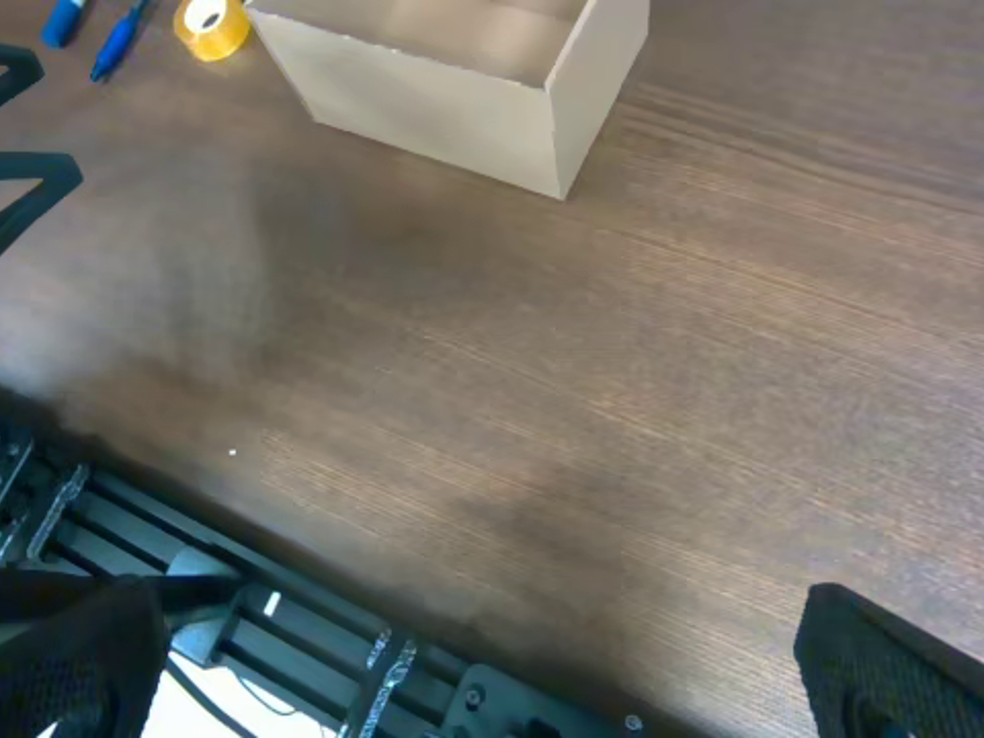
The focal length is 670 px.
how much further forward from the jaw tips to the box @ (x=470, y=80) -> I'd say 29.6 centimeters.
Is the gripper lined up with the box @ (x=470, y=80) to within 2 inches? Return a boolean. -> false
